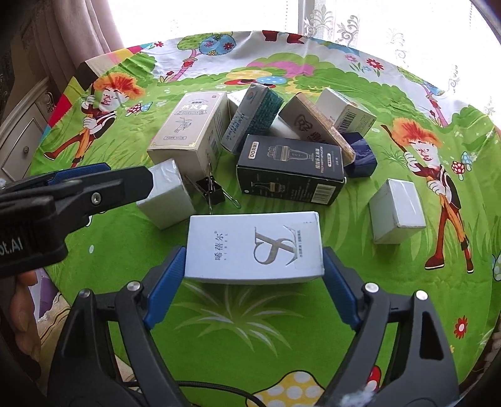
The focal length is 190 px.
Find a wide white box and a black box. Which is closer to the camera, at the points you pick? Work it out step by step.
Wide white box: at (256, 248), depth ~ 10.8 cm
Black box: at (274, 167), depth ~ 14.2 cm
Depths: 10.8 < 14.2
Answer: wide white box
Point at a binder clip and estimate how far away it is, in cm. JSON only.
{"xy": [214, 194], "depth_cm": 16.0}
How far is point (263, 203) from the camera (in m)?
0.17
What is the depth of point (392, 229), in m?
0.12
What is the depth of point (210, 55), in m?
0.38
